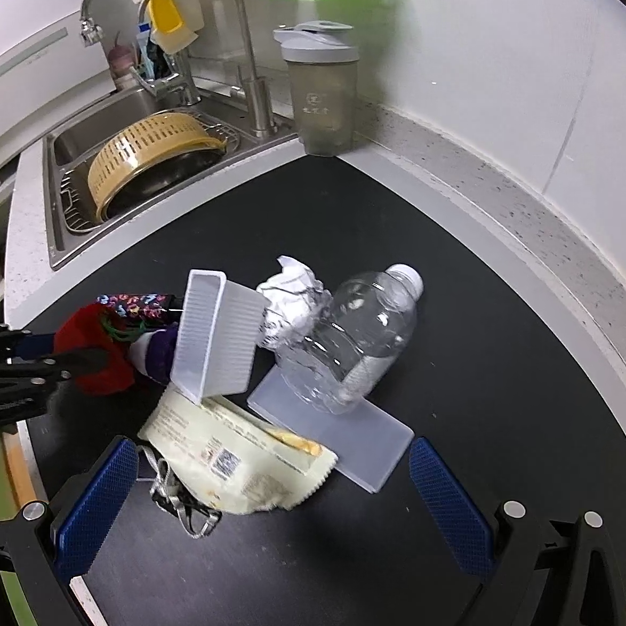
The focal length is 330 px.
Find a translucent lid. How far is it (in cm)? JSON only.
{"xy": [336, 431], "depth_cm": 20.9}
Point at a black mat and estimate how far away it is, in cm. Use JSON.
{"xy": [458, 287], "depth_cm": 25.4}
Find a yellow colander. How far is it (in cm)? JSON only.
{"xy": [149, 153], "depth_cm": 31.4}
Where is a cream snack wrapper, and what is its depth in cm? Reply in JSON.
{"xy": [229, 447], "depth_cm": 19.3}
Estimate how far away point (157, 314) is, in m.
0.251
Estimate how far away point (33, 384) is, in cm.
13.6
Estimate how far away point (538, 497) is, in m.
0.167
